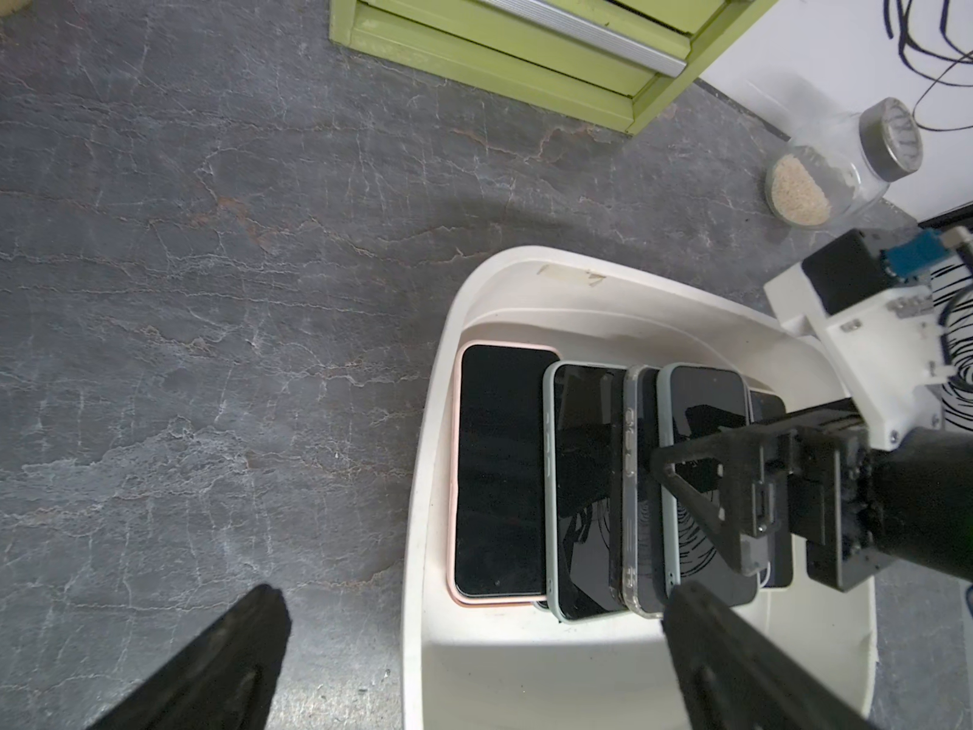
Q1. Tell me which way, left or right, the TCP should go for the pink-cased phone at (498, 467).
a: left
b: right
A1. b

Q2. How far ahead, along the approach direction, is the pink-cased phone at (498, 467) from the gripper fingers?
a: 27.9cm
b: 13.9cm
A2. b

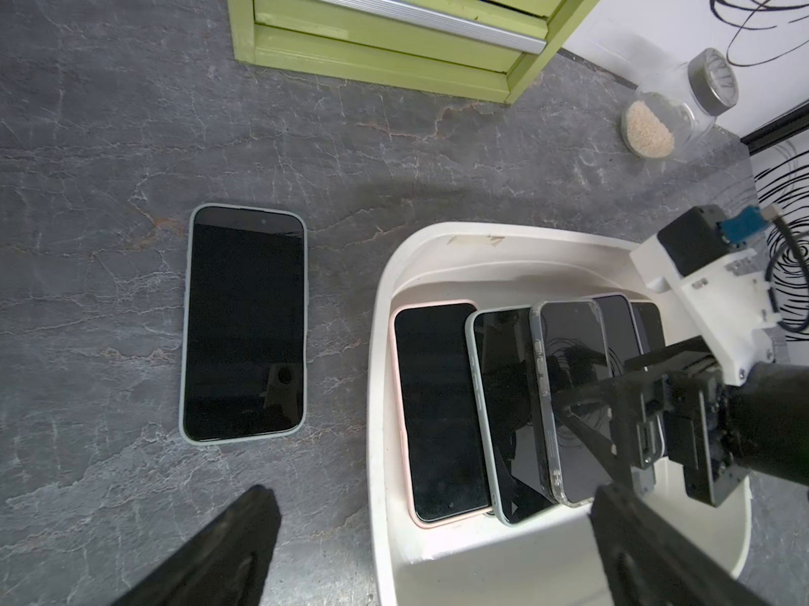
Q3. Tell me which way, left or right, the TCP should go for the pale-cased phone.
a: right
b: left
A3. b

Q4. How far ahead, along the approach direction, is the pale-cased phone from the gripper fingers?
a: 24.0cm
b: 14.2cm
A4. b

